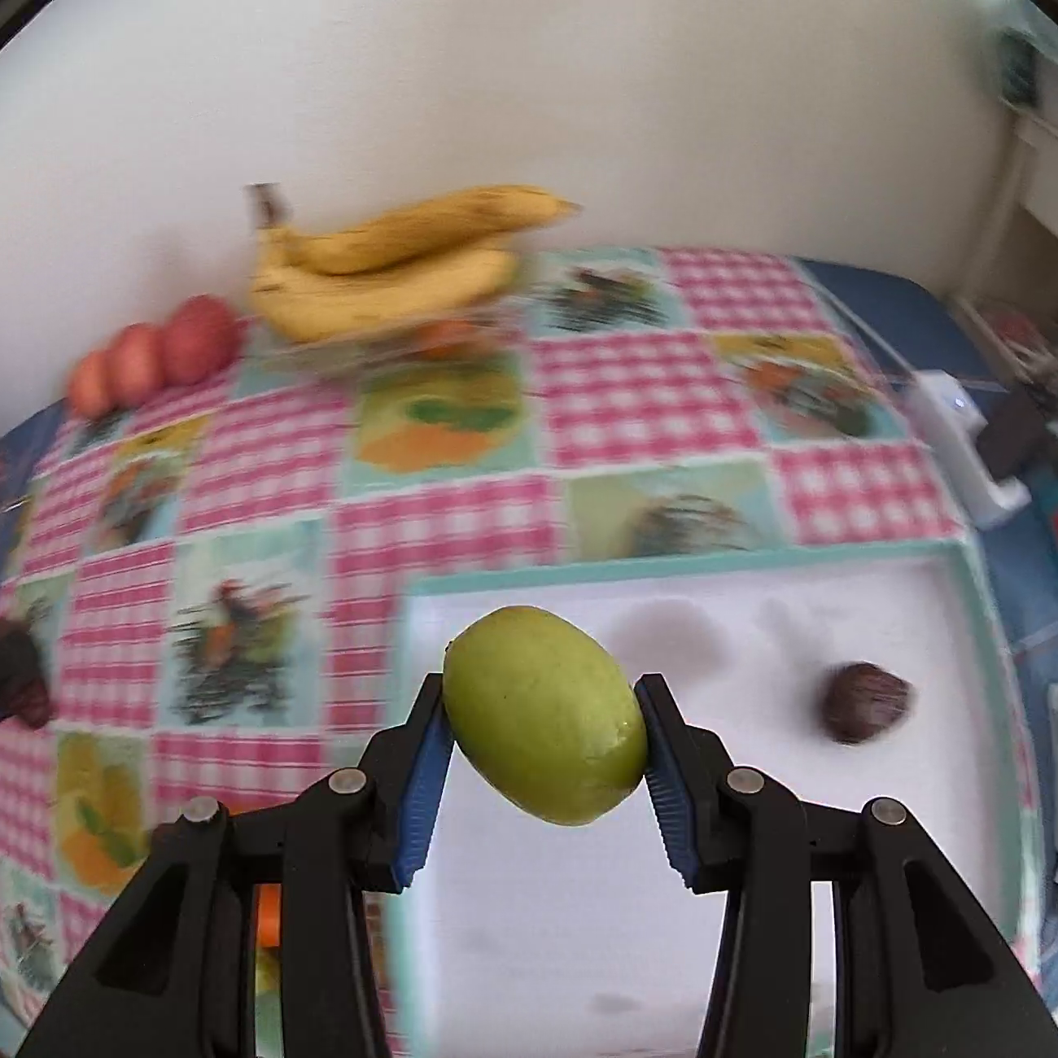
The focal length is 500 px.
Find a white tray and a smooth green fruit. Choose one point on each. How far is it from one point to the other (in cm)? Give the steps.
White tray: pixel (535, 938), depth ~ 16.0 cm
Smooth green fruit: pixel (544, 710), depth ~ 9.3 cm
Gap across the image ~ 12.4 cm
Depth gap = 16.0 - 9.3 = 6.7 cm
Distance = sqrt(gap across the image**2 + depth gap**2) = sqrt(12.4**2 + 6.7**2) = 14.1 cm
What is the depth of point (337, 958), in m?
0.04
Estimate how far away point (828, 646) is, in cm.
20.7
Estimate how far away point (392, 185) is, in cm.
29.9
